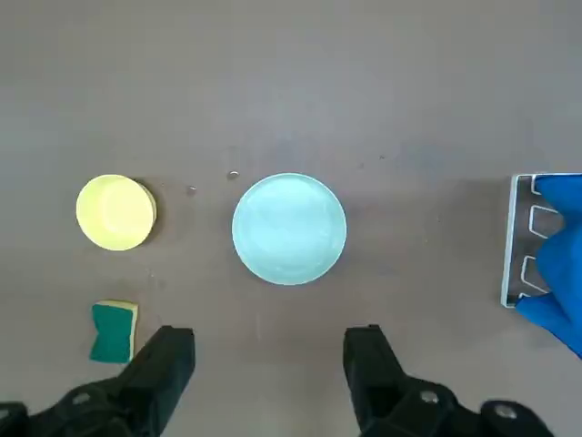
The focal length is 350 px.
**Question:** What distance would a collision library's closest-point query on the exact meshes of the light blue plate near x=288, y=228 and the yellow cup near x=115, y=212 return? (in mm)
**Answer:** 116

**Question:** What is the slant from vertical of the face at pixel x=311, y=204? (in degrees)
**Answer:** 88

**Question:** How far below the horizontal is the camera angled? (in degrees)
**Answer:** 80

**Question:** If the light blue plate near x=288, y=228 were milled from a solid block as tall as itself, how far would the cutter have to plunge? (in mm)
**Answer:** 15

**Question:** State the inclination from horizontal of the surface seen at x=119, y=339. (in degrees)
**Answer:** 2

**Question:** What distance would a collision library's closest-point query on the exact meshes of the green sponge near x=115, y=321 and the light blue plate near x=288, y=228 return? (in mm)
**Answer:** 203

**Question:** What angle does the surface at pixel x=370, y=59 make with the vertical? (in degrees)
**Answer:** 90

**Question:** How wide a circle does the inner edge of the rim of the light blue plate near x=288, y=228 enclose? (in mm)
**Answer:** 172

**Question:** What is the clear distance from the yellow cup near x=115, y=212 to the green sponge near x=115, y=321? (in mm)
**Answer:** 104

